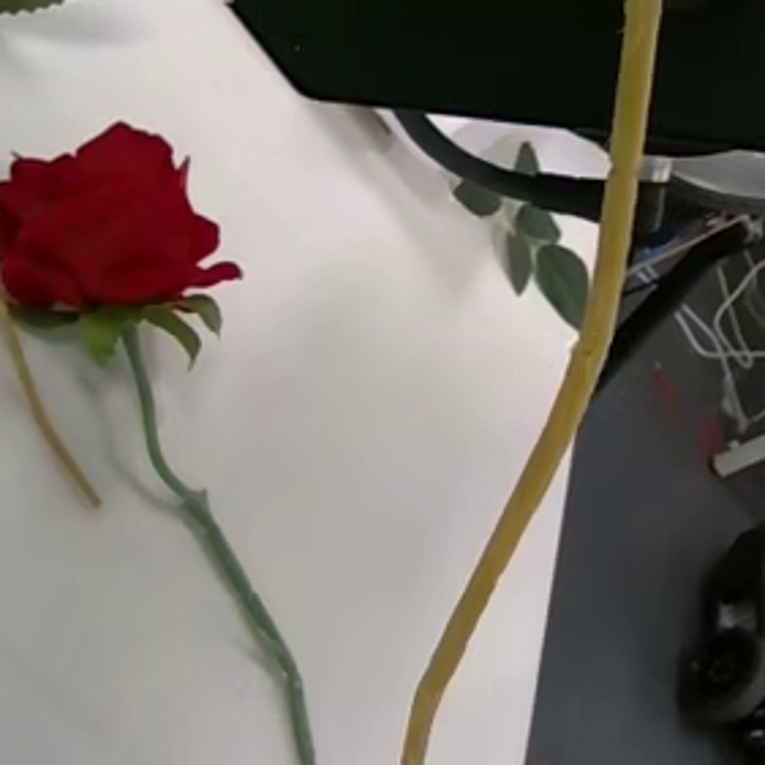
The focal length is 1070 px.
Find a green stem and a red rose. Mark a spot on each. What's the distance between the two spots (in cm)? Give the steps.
Green stem: pixel (197, 507), depth ≈ 40.0 cm
Red rose: pixel (121, 219), depth ≈ 36.9 cm
Gap across the image ≈ 10.9 cm
Depth gap = 40.0 − 36.9 = 3.1 cm
Total distance = √(gap across the image² + depth gap²) = √(10.9² + 3.1²) = 11.3 cm
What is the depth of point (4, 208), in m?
0.372
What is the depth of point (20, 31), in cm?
45.7
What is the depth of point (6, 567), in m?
0.331
